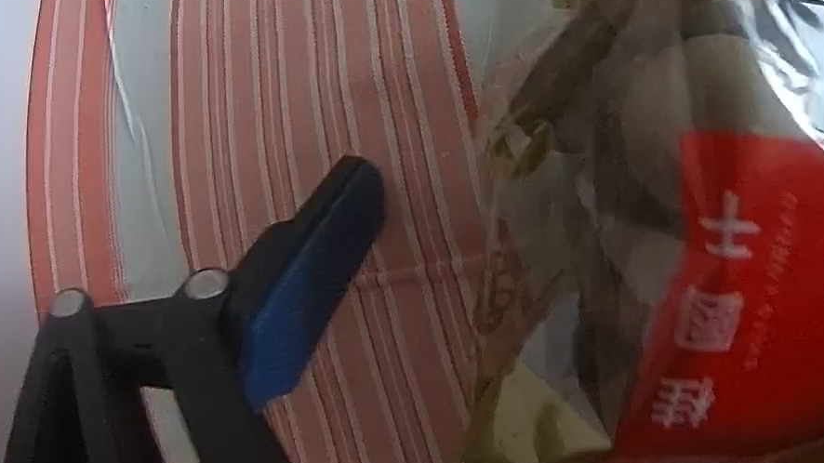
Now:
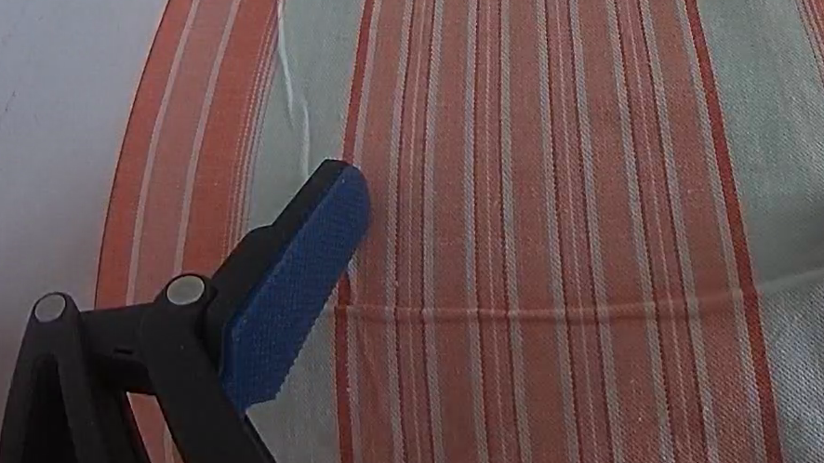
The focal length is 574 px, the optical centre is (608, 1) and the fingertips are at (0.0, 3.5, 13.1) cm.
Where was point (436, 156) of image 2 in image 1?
[238, 152]
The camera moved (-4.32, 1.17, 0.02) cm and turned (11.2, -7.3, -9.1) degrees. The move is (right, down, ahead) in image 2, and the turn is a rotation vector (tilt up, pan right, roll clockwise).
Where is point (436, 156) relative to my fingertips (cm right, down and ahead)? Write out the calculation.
In image 1: (238, 152)
Lens distortion: too large to triangulate
Estimated depth ≈ 11.5 cm
Right of the camera ≈ -3.7 cm
Down from the camera ≈ 3.3 cm
Offset = (right, down, depth) - fingertips = (-3.7, 3.3, 11.5) - (0.0, 3.5, 13.1) = (-3.7, -0.2, -1.6) cm
Between the fingers? maybe
